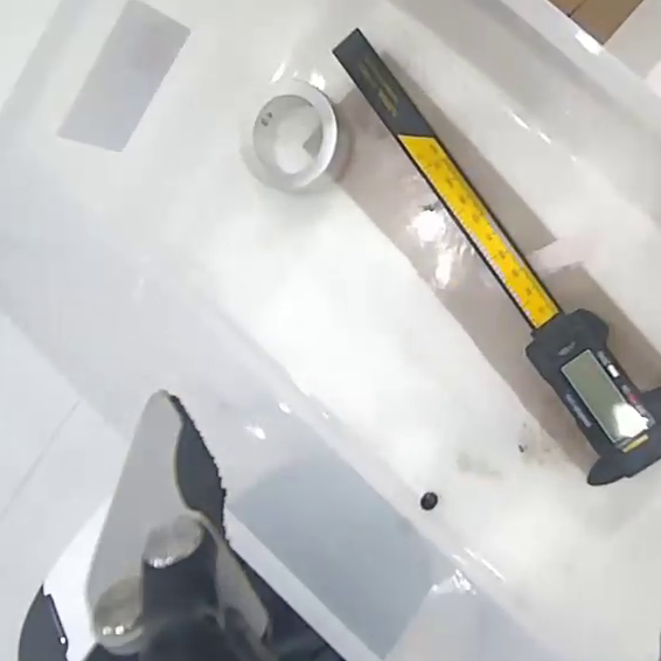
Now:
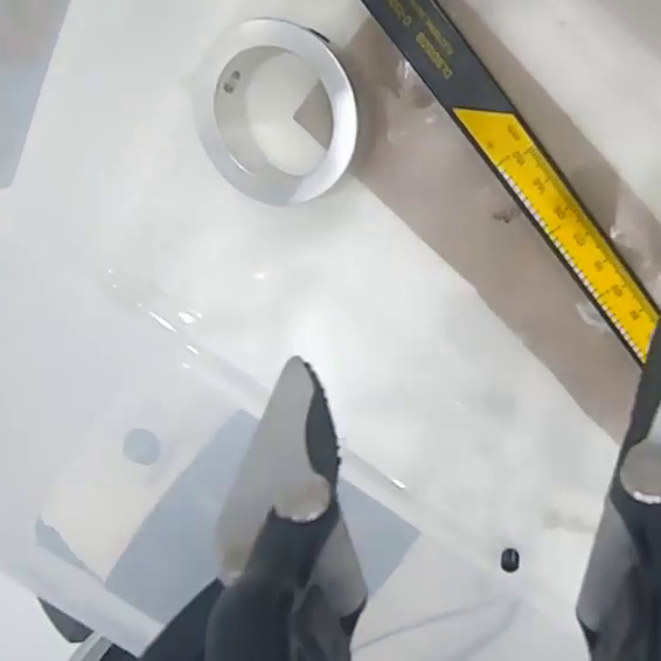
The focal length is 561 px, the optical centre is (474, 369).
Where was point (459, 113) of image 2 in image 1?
[401, 138]
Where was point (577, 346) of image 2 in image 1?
[481, 305]
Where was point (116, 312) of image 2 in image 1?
[162, 276]
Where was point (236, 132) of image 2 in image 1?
[264, 147]
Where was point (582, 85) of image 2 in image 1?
[480, 125]
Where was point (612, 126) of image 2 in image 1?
[500, 149]
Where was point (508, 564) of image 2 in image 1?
[427, 505]
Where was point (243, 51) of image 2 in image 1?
[275, 98]
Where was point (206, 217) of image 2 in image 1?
[236, 209]
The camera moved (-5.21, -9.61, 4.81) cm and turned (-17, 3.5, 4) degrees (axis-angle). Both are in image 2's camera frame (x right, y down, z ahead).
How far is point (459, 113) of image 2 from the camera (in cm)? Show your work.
Same point in image 1: (401, 138)
Lens distortion: small
Without the rotation = (401, 138) rotated by (17, -3.5, -4) degrees = (322, -87)
Disparity in y = -87 - 113 = -200 px
Pixels from centre = -87 - 369 = -456 px
Depth = (focal length * move down - pixels from centre * move ahead) / disparity = (561 * (-9.61) - (-456) * 4.81) / (-200) = (-5391.21 - (-2193.36)) / (-200) = -3197.85 / (-200) = 16.0 cm
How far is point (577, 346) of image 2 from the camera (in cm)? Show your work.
Same point in image 1: (481, 305)
Lens distortion: small
Without the rotation = (481, 305) rotated by (17, -3.5, -4) degrees = (435, 126)
Disparity in y = 126 - 346 = -220 px
Pixels from centre = 126 - 369 = -243 px
Depth = (focal length * move down - pixels from centre * move ahead) / disparity = (561 * (-9.61) - (-243) * 4.81) / (-220) = (-5391.21 - (-1168.83)) / (-220) = -4222.38 / (-220) = 19.2 cm
